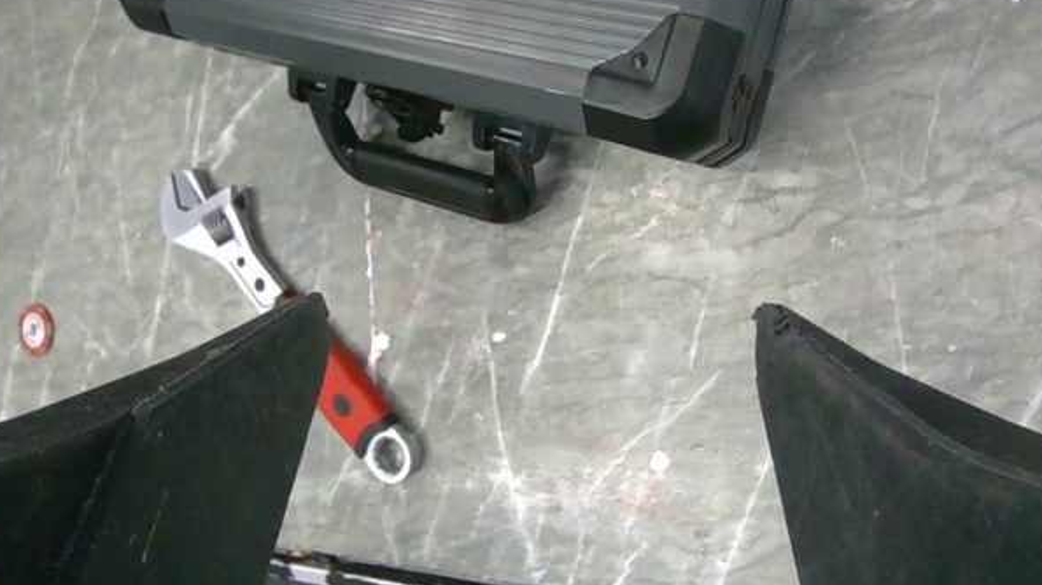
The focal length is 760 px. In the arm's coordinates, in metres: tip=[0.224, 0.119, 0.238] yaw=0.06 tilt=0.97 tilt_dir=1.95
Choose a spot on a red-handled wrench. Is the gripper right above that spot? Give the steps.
Red-handled wrench: at (207, 225)
Going straight down, the gripper lands at: (763, 276)
Error right in the image: about -0.345 m
Error up in the image: about 0.029 m
Image right, in the arm's axes = (cos(yaw), sin(yaw)) = (cos(0.06), sin(0.06)) = (0.998, 0.060)
Image up, in the arm's axes = (-sin(yaw), cos(yaw)) = (-0.060, 0.998)
Move = error right * image right + error up * image up = -0.345 * (0.998, 0.060) + 0.029 * (-0.060, 0.998) = (-0.346, 0.008) m
Goal = tip + move = (0.224, 0.119) + (-0.346, 0.008) = (-0.122, 0.127) m
Length of the move = sqrt((-0.346)^2 + 0.008^2) = 0.346 m
Lined up (within 0.02 m)? 0.346 >= 0.02, so no
